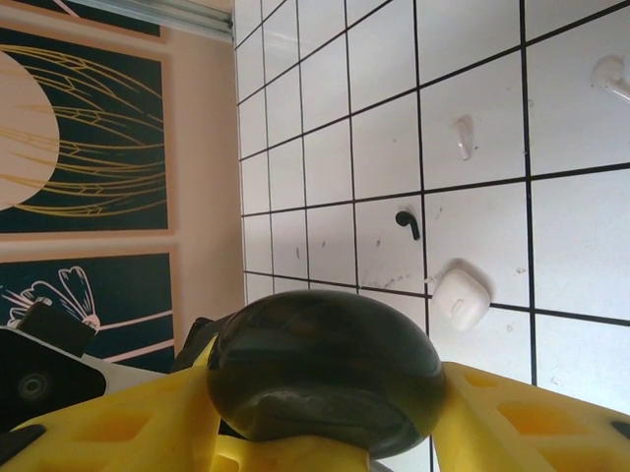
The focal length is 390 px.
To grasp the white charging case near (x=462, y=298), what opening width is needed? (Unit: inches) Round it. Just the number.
2

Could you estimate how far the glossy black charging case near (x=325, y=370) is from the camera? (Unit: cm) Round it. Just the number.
7

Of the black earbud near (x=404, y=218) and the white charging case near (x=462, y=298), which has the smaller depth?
white charging case

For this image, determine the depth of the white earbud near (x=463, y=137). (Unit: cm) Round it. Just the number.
33

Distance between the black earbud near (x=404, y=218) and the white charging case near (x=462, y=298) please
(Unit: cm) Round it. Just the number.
10

